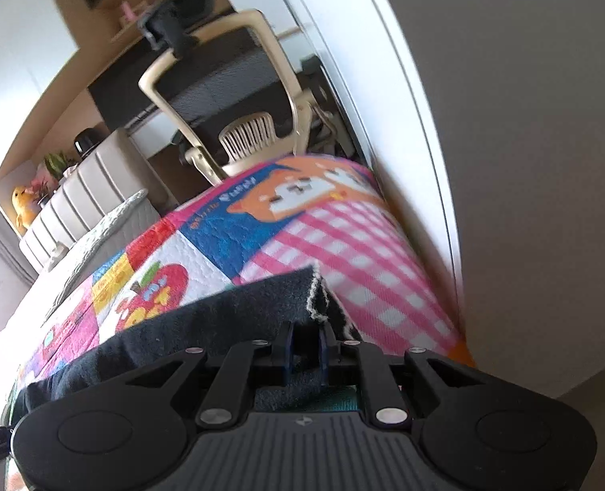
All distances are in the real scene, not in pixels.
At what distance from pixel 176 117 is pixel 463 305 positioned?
0.99 m

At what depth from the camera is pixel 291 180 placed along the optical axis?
384 millimetres

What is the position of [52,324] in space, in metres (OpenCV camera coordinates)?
(-0.485, 0.144, 0.412)

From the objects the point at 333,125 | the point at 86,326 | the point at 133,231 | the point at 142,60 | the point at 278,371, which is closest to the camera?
the point at 278,371

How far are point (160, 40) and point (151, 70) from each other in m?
0.10

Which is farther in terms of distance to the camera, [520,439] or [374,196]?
[374,196]

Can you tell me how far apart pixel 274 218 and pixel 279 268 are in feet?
0.28

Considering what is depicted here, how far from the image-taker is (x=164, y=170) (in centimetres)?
133.8

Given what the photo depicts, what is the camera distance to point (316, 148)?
0.91m

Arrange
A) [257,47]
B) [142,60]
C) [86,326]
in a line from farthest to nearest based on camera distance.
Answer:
[142,60]
[257,47]
[86,326]

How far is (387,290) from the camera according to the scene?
0.20 m

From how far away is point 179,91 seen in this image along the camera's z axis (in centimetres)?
81.0

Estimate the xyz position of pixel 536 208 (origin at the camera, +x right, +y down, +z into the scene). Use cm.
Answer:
(12.6, -2.2, 12.4)

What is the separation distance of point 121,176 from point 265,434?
1447 mm

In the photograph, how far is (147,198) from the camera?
4.017ft

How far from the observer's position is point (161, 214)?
4.231 feet

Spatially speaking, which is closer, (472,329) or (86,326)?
(472,329)

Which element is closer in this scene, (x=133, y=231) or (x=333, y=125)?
(x=333, y=125)

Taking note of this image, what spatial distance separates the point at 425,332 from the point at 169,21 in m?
0.91

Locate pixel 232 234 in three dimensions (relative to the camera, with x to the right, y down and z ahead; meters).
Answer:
(-0.079, -0.013, 0.329)

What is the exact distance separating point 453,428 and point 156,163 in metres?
1.52

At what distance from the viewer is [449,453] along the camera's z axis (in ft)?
0.13

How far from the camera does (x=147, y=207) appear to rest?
1194 mm
